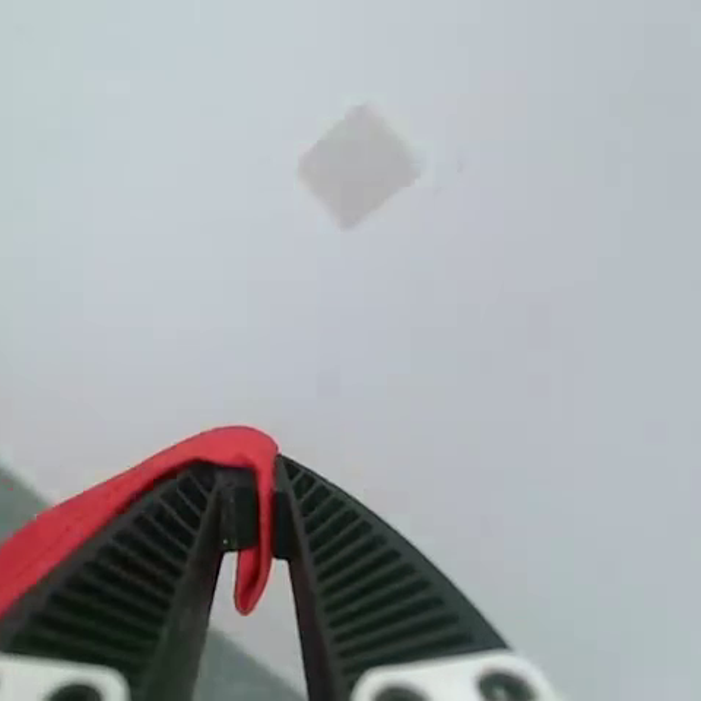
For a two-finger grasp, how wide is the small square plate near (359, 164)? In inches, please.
2.5
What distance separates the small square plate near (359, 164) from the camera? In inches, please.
16.9
